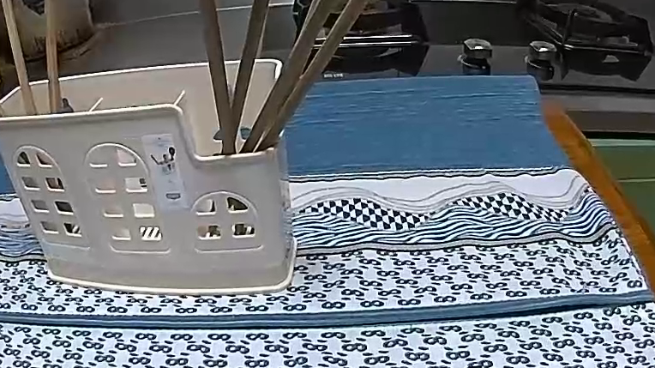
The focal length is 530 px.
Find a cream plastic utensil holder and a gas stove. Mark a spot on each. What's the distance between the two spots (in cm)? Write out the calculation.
Cream plastic utensil holder: at (126, 186), depth ≈ 32.2 cm
Gas stove: at (569, 43), depth ≈ 72.7 cm
Offset in the image plane ≈ 67.3 cm
Depth offset = 72.7 - 32.2 = 40.5 cm
Total distance = √(offset in the image plane² + depth offset²) = √(67.3² + 40.5²) = 78.5 cm
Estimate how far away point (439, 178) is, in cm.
44.7
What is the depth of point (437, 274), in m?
0.351
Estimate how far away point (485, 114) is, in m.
0.500
